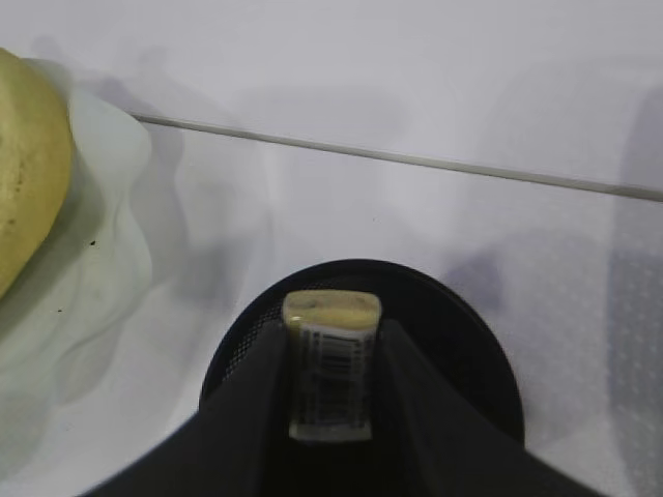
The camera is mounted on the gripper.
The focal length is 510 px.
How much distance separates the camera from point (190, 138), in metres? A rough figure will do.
0.30 metres

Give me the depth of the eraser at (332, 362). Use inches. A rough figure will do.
4 inches

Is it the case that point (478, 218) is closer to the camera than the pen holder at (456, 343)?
nope

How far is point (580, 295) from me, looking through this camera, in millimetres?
235 millimetres

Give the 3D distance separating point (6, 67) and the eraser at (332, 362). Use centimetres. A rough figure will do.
23 centimetres

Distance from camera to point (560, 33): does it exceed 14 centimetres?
yep

